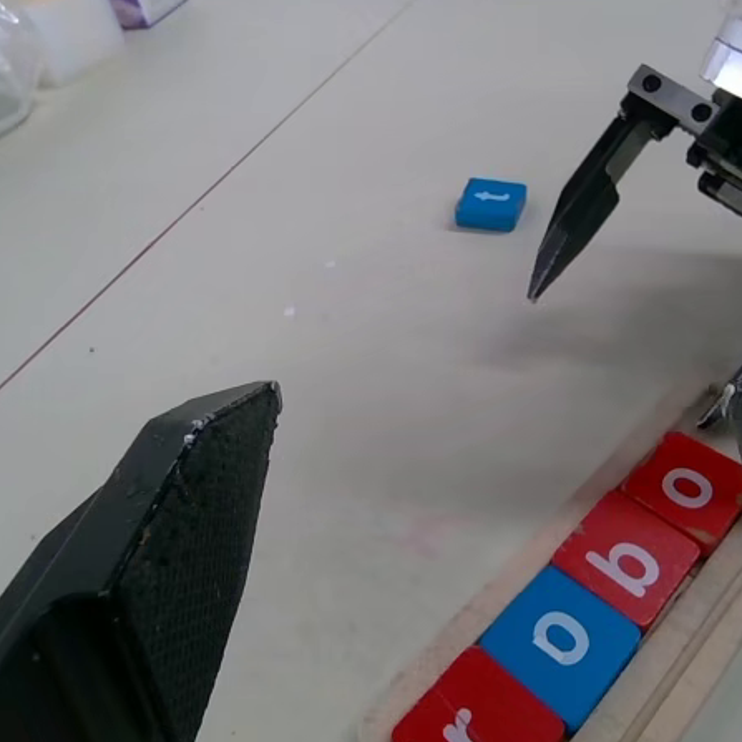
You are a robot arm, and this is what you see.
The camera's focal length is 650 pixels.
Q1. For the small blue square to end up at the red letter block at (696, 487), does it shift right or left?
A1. right

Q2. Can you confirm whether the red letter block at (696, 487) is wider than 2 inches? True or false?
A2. false

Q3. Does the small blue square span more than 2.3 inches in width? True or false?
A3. false

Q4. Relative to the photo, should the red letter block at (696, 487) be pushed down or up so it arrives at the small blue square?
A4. down

